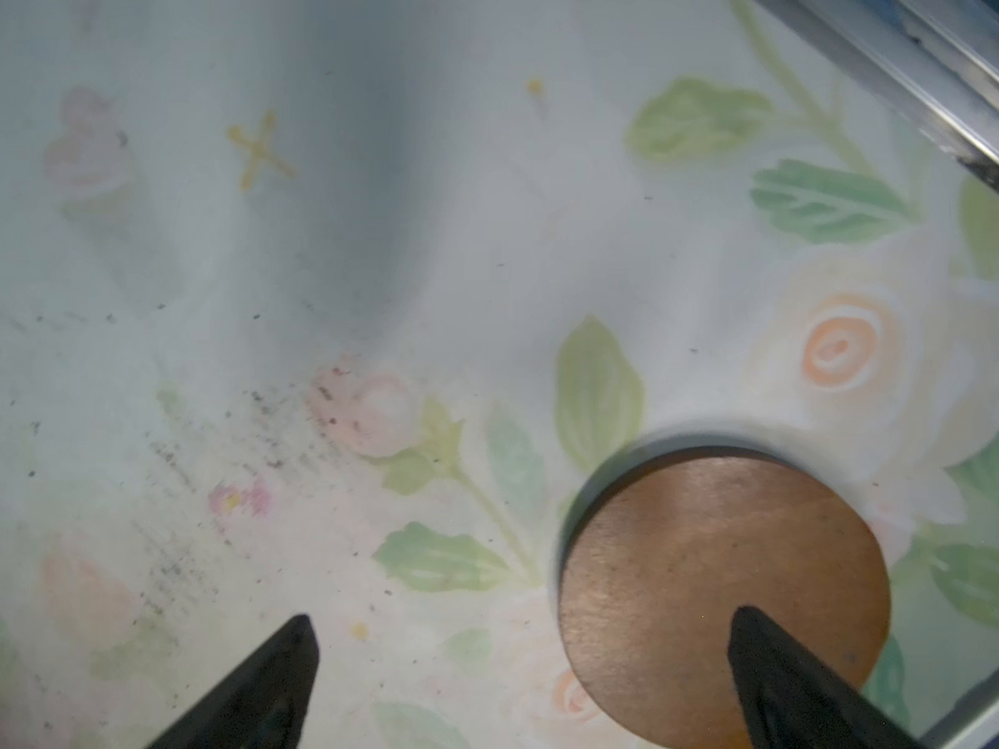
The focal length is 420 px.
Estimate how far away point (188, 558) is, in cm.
18.0
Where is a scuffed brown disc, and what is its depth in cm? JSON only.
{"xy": [715, 532], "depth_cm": 14.3}
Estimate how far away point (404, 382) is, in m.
0.157
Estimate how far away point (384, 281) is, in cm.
15.1
